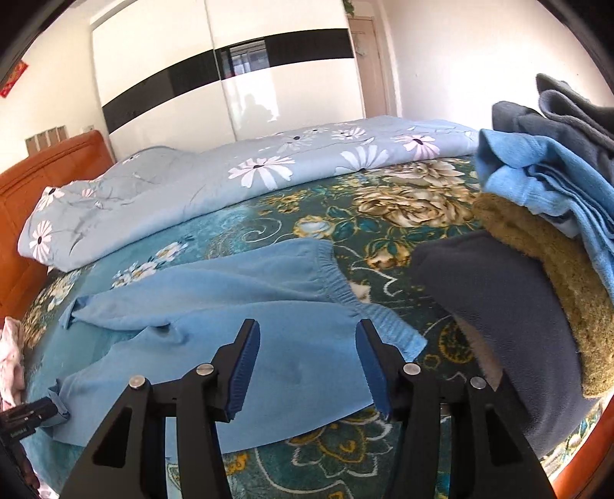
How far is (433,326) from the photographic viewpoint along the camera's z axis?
0.21 metres

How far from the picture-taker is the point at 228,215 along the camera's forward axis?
0.53 metres

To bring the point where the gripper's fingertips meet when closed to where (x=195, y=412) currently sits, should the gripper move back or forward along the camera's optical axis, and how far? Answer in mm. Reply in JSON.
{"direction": "back", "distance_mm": 75}

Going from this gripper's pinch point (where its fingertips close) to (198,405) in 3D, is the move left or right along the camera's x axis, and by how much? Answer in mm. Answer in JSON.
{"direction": "left", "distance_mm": 34}

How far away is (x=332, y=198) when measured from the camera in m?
0.48

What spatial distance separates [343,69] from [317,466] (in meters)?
2.06

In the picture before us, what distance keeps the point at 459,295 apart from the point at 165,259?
19.96 inches

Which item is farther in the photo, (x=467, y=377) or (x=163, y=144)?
(x=163, y=144)

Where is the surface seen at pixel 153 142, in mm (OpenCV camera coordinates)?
(-1214, -971, 1402)

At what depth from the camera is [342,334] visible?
0.19 metres

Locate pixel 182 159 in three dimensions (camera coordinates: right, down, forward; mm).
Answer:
(-770, -652, 1219)

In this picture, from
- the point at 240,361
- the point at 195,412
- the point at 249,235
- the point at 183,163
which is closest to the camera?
the point at 195,412

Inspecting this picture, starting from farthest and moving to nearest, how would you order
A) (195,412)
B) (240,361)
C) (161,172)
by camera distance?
(161,172)
(240,361)
(195,412)

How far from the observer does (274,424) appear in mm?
163

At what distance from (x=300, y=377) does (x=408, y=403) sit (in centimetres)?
14.1

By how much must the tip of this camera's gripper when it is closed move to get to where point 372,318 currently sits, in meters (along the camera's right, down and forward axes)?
(0.055, 0.008, 0.060)

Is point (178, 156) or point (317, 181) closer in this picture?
point (317, 181)

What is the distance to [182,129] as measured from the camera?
4.628 ft

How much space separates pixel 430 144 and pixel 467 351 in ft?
2.04

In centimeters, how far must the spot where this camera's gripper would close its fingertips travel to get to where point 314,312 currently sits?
7.7

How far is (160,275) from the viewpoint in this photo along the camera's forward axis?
379mm

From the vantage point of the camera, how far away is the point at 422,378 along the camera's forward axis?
68 millimetres

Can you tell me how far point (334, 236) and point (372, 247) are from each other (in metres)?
0.07

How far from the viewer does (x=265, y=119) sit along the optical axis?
4.983ft

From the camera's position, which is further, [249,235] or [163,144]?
[163,144]

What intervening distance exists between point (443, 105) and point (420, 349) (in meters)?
2.85

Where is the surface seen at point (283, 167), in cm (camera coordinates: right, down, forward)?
(-5.6, -24.3, 55.8)
